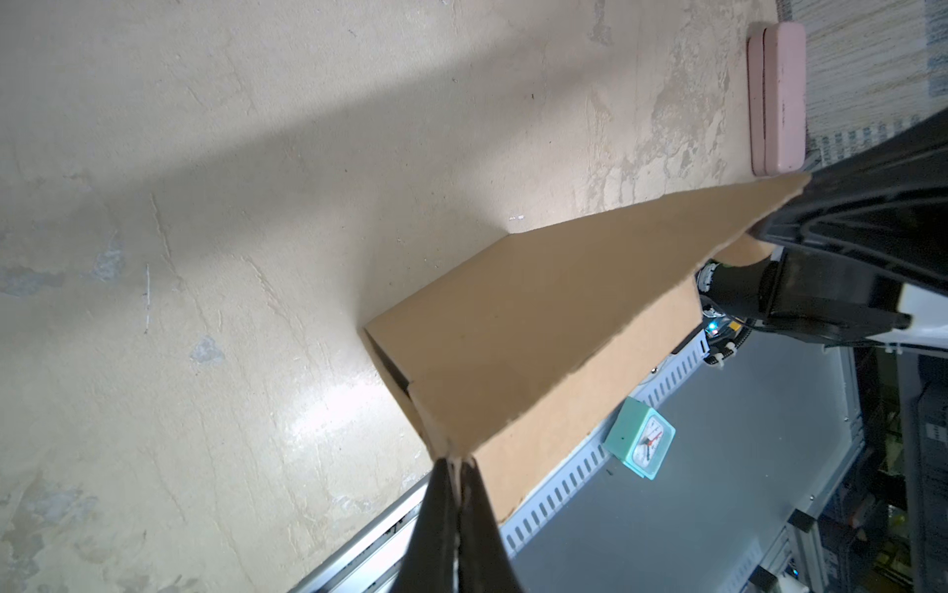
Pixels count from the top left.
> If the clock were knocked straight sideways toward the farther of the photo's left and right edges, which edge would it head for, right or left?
Left
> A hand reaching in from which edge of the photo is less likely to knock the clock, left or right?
Left
